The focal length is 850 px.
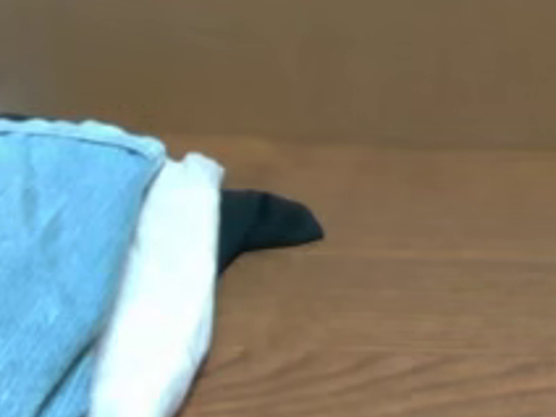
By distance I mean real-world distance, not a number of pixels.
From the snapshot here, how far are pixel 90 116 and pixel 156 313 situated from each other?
28.4 centimetres

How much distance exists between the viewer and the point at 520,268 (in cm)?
46.8

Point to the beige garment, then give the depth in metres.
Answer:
[156, 305], 0.389 metres

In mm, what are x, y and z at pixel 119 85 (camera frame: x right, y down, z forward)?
(-107, -85, 621)

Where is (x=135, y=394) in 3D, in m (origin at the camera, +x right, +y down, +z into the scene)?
(-0.054, 0.072, 0.338)

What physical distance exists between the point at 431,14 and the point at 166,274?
0.27 meters

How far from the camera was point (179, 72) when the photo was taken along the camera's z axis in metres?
0.61

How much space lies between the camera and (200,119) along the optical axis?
0.63 meters

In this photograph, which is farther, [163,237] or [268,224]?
[268,224]

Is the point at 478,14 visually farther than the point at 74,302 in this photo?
Yes

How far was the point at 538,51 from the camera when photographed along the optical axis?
0.58m

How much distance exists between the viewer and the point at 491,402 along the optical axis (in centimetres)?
36.8

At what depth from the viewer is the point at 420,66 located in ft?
1.94

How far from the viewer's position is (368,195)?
0.55m

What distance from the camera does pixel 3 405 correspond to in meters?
0.28

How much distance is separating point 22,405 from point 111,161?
0.704ft

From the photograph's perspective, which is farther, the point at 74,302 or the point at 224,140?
the point at 224,140

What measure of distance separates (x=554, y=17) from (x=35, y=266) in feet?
1.24
